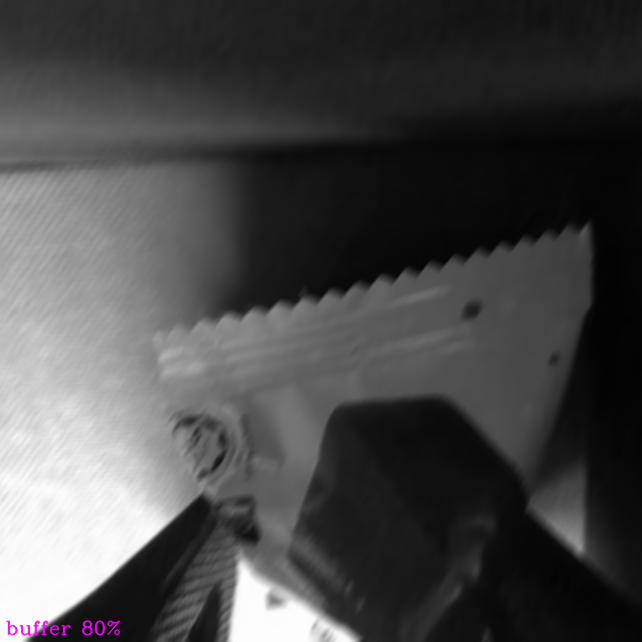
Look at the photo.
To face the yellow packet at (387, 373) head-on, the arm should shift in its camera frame up.
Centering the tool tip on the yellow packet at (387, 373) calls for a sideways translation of 0.2 inches to the right.
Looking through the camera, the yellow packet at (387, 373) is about 2.9 inches away.
